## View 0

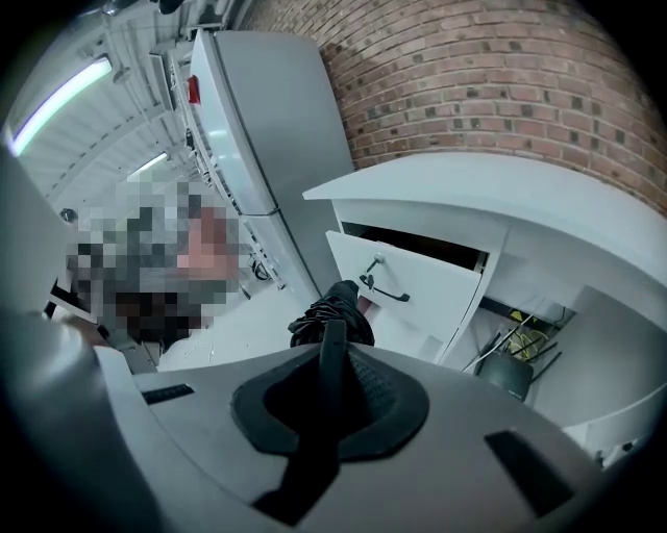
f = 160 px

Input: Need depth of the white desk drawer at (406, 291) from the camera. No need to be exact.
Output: roughly 10 inches
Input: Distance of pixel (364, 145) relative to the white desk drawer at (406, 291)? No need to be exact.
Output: roughly 32 inches
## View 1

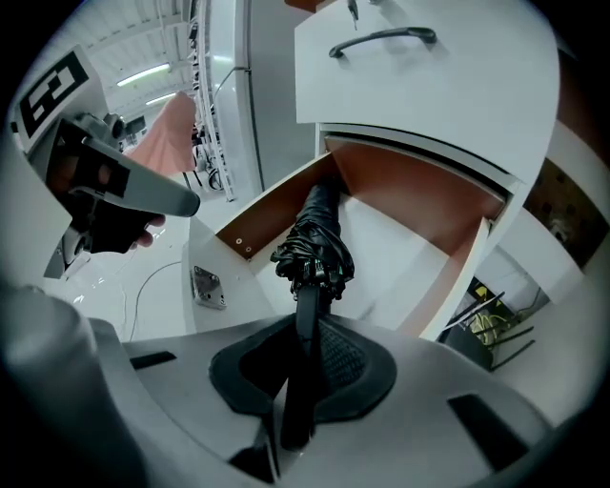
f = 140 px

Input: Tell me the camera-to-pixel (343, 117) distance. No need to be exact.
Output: roughly 5 inches
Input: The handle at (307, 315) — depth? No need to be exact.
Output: roughly 4 inches
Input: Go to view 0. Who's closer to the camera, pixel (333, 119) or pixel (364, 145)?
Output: pixel (333, 119)
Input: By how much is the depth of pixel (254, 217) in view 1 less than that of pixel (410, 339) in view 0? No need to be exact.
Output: 7 inches
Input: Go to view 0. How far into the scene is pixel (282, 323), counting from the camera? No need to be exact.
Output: roughly 40 inches
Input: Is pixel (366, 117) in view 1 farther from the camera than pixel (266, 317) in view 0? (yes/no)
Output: no
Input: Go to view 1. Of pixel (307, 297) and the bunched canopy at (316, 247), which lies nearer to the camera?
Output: pixel (307, 297)
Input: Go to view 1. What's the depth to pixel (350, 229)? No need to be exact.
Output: roughly 11 inches
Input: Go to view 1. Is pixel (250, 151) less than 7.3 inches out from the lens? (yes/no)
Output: no
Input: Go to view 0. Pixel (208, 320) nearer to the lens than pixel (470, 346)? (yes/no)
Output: no
